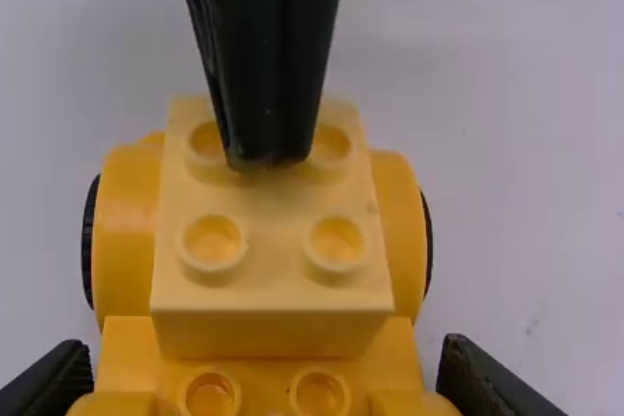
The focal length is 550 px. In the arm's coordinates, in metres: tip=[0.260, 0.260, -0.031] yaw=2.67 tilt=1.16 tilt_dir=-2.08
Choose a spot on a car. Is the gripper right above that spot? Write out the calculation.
Car: pixel (128, 231)
Going straight down, the gripper lands at: (262, 370)
Error right in the picture ≈ -0.023 m
Error up in the picture ≈ 0.015 m
Picture right, in the arm's axes = (cos(yaw), sin(yaw)) = (cos(2.67), sin(2.67)) = (-0.891, 0.454)
Picture up, in the arm's axes = (-sin(yaw), cos(yaw)) = (-0.454, -0.891)
Move = error right * picture right + error up * picture up = -0.023 * (-0.891, 0.454) + 0.015 * (-0.454, -0.891) = (0.014, -0.024) m
Target = tip + move = (0.260, 0.260) + (0.014, -0.024) = (0.274, 0.236) m
Distance to move = sqrt(0.014^2 + (-0.024)^2) = 0.028 m
Lined up (within 0.02 m)? 0.028 >= 0.02, so no
